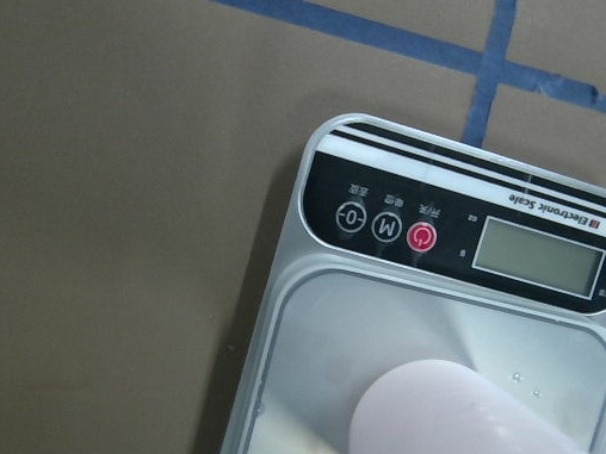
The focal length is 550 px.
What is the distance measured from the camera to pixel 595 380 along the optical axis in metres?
0.21

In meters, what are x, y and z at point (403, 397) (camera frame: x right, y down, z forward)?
(0.033, 0.055, 0.177)

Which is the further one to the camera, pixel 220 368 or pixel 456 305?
pixel 220 368

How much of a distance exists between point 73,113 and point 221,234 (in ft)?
0.24

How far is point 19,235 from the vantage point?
219 millimetres

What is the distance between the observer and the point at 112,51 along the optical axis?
217 millimetres

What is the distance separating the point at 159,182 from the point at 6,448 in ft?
0.41

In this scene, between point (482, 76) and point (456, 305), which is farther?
point (482, 76)

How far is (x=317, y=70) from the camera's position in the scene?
0.741 feet

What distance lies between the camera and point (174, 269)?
227mm

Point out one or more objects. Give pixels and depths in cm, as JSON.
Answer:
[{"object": "cup", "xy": [500, 453], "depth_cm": 13.5}, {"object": "scale", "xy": [414, 227], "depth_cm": 21.5}]

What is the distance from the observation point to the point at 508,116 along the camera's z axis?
23.6cm

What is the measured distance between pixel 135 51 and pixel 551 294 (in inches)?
7.54

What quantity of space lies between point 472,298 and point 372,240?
0.142 feet

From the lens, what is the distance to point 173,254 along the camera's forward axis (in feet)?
0.74

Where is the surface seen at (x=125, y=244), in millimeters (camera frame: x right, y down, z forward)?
(-71, 7, 224)

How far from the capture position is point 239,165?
22.6 centimetres
